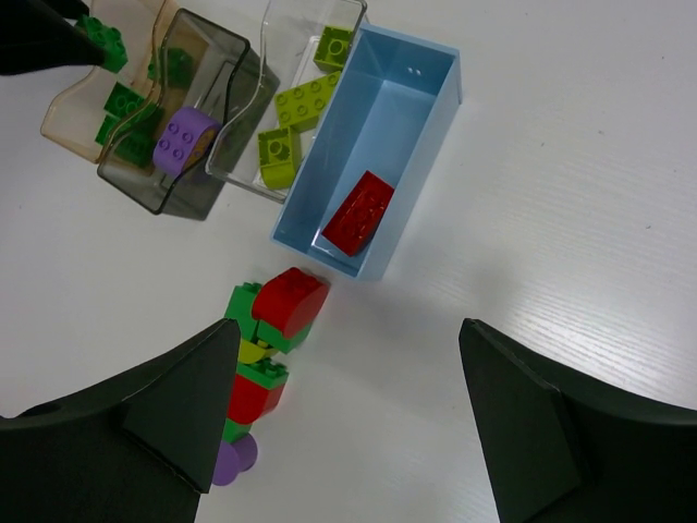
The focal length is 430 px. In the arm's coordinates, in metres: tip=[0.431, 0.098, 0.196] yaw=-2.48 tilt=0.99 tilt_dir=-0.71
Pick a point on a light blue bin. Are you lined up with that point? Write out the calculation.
Light blue bin: at (388, 117)
Where the gripper would land if lowered straight down: (425, 318)
Error right in the picture ≈ -0.026 m
Error up in the picture ≈ 0.170 m
Picture right, in the arm's axes = (cos(yaw), sin(yaw)) = (cos(-2.48), sin(-2.48)) = (-0.789, -0.614)
Picture up, in the arm's axes = (-sin(yaw), cos(yaw)) = (0.614, -0.789)
Move = error right × picture right + error up × picture up = -0.026 × (-0.789, -0.614) + 0.170 × (0.614, -0.789) = (0.125, -0.118) m
Goal = tip + move = (0.431, 0.098) + (0.125, -0.118) = (0.556, -0.020) m
Length of the move = √(0.125² + (-0.118)²) = 0.172 m
Lined up (within 0.02 m)? 0.172 ≥ 0.02, so no
